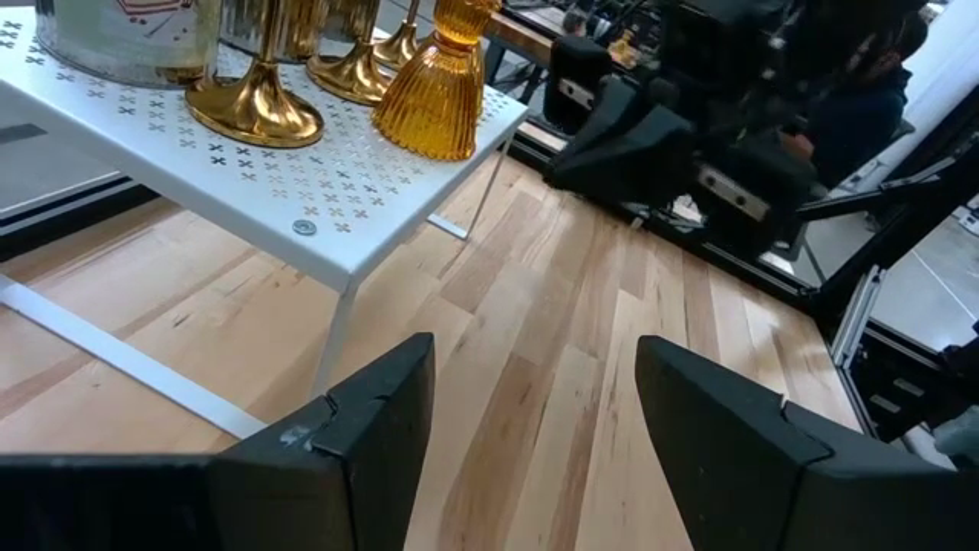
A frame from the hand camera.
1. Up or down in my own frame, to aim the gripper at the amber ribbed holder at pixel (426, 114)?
To aim directly at the amber ribbed holder at pixel (426, 114), the end effector must shift, in its own frame, up.
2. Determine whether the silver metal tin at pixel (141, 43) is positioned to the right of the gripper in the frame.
nope
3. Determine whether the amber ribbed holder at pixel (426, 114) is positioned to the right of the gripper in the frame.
nope
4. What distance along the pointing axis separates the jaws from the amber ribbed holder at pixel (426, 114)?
The gripper's remaining advance to be level with the amber ribbed holder at pixel (426, 114) is 0.221 m.
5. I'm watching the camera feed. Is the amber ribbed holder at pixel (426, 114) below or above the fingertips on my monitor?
In the photo, the amber ribbed holder at pixel (426, 114) is above the fingertips.
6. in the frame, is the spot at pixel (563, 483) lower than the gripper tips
Yep.
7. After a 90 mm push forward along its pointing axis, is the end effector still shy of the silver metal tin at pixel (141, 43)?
yep
